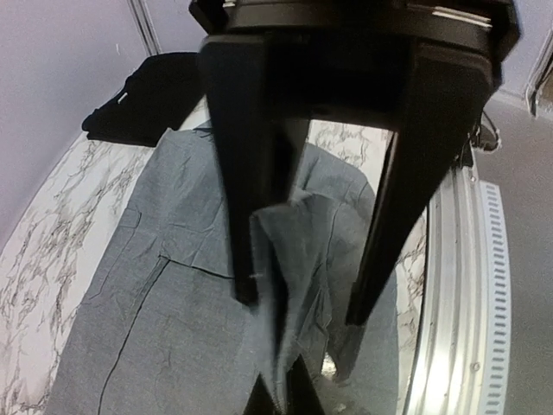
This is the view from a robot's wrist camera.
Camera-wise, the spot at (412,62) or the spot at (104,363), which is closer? spot at (412,62)
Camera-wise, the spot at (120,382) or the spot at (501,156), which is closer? spot at (120,382)
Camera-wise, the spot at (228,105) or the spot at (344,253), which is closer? spot at (228,105)
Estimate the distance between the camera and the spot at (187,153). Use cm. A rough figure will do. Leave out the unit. 43
